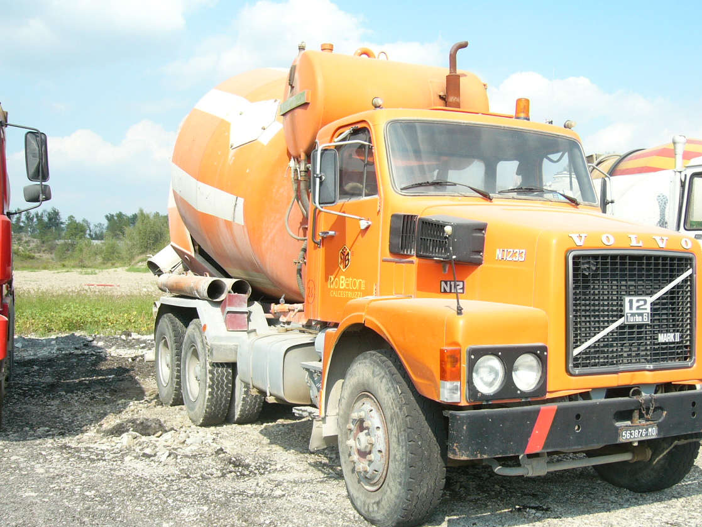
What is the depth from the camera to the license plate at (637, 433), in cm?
456.7
